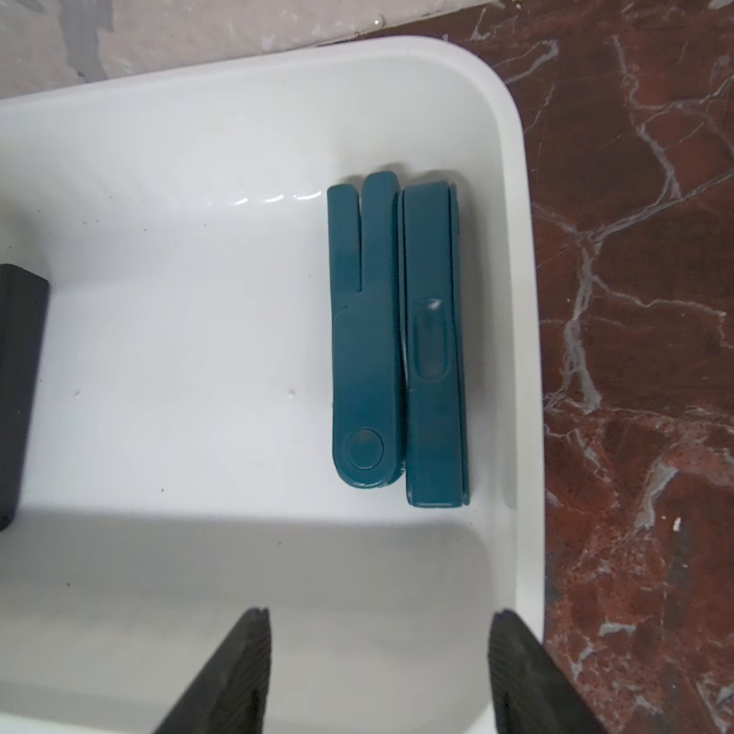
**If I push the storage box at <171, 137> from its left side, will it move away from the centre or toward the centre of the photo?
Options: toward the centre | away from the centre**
toward the centre

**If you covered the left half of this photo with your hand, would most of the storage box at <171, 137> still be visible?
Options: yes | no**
no

